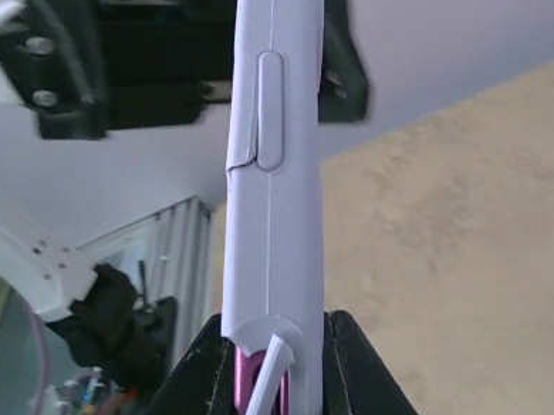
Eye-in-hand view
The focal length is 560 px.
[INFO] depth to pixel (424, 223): 0.64 m
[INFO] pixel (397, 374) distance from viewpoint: 0.52 m
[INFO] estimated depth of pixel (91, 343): 0.59 m
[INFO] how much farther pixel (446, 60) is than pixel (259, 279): 0.71 m
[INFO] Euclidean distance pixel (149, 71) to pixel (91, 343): 0.43 m
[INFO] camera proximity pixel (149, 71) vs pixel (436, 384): pixel (149, 71)
